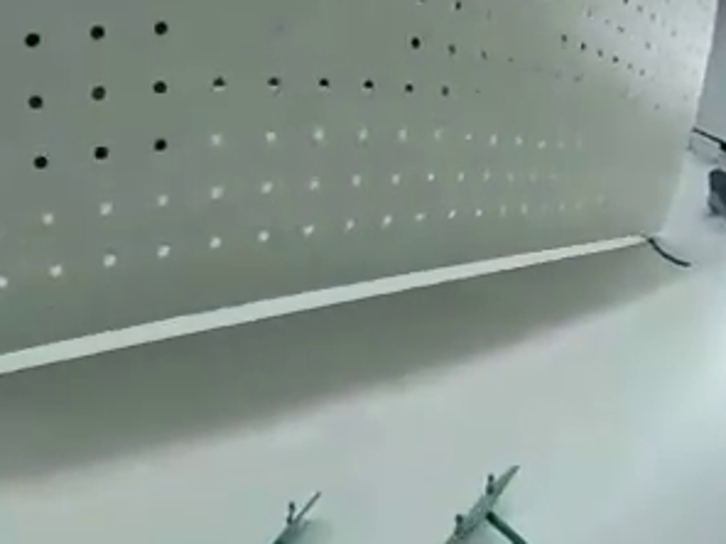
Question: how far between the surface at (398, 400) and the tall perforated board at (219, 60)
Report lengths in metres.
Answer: approximately 0.173 metres

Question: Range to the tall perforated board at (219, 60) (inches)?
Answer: approximately 7.9 inches

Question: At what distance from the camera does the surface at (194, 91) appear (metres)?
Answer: approximately 0.202 metres

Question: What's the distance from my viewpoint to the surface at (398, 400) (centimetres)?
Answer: approximately 23.9 centimetres

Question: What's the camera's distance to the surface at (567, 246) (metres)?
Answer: approximately 0.435 metres

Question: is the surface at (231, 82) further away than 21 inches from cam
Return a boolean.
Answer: false

